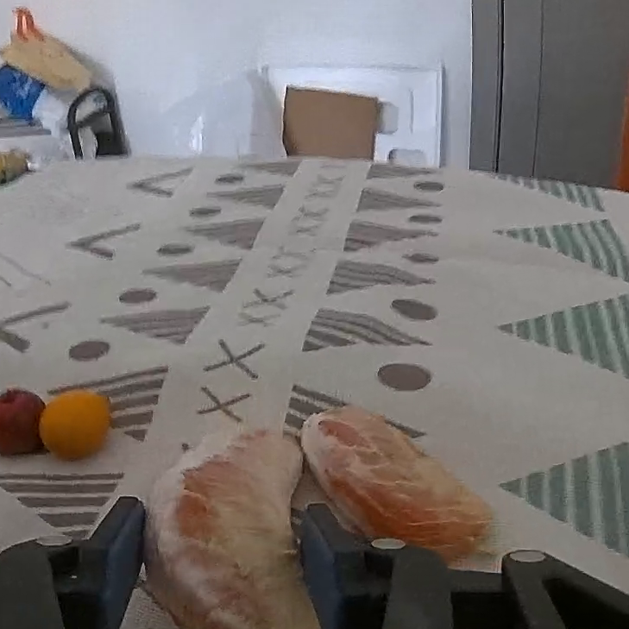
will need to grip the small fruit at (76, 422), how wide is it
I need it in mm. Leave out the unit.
25

